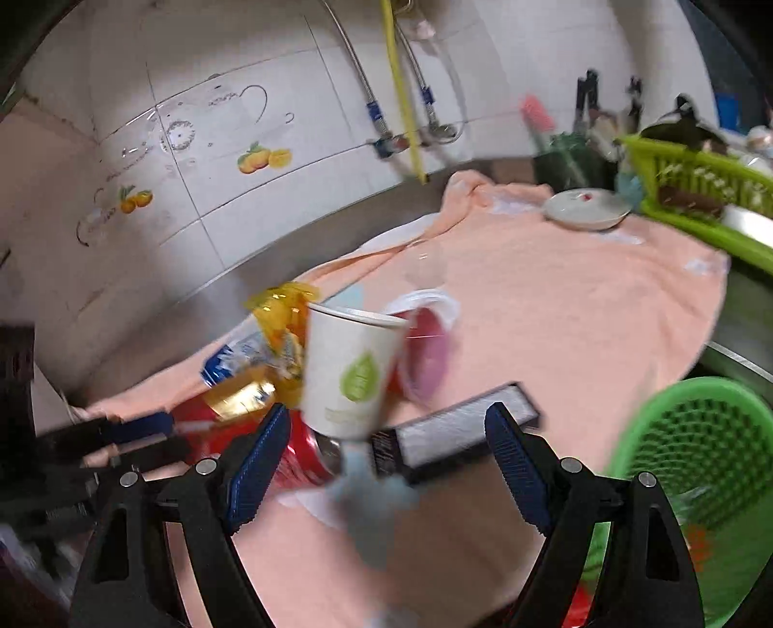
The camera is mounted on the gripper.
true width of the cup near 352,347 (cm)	6
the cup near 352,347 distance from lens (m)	0.18
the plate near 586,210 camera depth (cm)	45
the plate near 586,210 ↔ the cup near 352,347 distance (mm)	549
